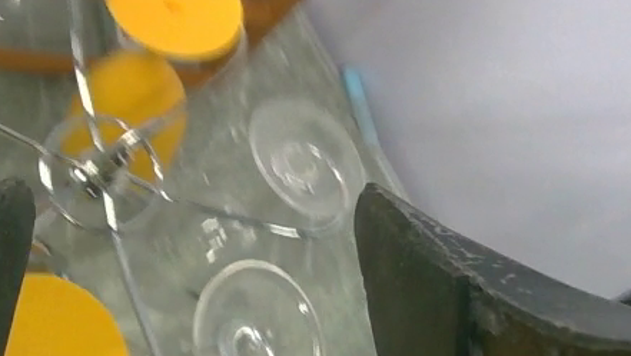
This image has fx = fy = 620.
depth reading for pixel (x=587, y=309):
8.4 cm
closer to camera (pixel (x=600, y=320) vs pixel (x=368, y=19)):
Pixel (x=600, y=320)
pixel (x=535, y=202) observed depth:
77.4 cm
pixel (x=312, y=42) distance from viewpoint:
87.7 cm
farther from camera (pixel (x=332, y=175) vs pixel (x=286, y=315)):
Pixel (x=332, y=175)
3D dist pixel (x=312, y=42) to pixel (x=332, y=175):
58.1 cm
